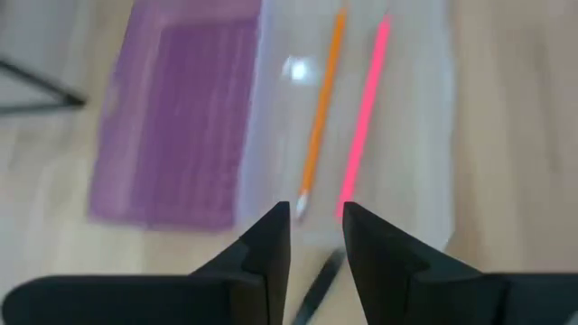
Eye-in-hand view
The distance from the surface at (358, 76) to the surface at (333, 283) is 6.2 inches.
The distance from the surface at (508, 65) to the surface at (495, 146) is 2.4 inches.
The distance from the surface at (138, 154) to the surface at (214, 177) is 3.2 inches.
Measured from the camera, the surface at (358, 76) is 9.1 inches away.
